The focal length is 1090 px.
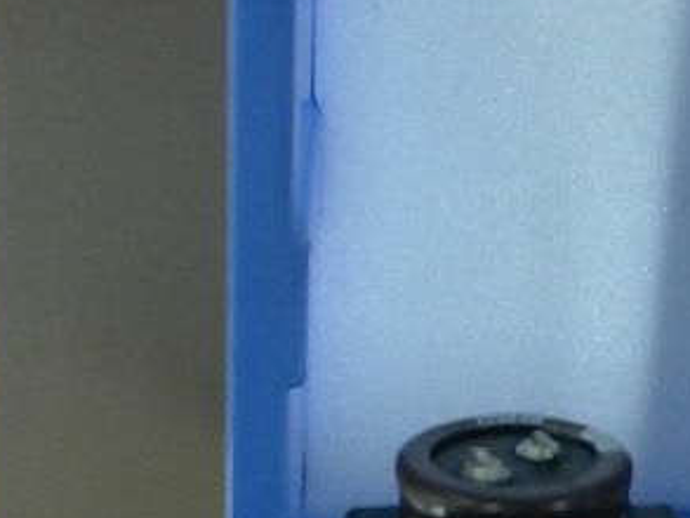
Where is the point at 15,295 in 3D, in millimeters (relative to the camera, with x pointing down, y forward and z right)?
(11, 352, -102)

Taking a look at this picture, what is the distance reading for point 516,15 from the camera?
30.9cm

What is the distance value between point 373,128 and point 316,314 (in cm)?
6.0

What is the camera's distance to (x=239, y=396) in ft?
0.740

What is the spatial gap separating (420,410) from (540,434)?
0.198 metres

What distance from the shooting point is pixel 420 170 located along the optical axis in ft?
1.060

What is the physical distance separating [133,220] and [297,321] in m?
0.135

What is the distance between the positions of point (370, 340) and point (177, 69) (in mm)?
101

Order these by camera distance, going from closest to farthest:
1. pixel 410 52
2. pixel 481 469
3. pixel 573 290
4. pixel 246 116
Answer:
1. pixel 481 469
2. pixel 246 116
3. pixel 410 52
4. pixel 573 290

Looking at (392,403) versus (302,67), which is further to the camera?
(392,403)

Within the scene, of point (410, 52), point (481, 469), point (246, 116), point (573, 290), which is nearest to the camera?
point (481, 469)

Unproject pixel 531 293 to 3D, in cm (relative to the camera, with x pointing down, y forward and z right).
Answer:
(1.1, 33.6, 5.8)

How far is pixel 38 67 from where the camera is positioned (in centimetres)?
32.7

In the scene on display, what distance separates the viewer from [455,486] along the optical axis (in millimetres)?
135

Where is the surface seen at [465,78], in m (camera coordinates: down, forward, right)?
(-0.053, 0.314, 0.035)

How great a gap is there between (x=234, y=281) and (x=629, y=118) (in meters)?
0.156

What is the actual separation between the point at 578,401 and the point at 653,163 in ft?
0.264

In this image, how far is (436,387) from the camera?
0.345 m

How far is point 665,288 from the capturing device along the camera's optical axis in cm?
33.7

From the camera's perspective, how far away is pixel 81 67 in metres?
0.327

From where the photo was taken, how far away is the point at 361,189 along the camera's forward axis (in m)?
0.324

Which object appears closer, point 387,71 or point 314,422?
point 387,71

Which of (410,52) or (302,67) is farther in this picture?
(410,52)
